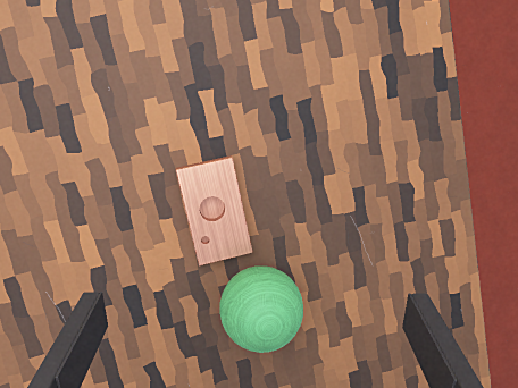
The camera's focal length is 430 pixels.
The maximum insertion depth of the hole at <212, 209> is 0.8 cm.
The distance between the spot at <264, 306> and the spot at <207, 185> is 8.8 cm.
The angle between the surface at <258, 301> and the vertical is 54°.
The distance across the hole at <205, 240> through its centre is 0.6 cm.
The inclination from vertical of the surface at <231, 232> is 90°.
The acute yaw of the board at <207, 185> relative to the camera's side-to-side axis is 79°.
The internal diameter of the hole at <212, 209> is 1.8 cm.
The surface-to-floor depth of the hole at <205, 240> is 0.5 cm.
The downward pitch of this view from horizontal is 76°.
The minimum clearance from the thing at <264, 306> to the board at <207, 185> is 1.0 cm.
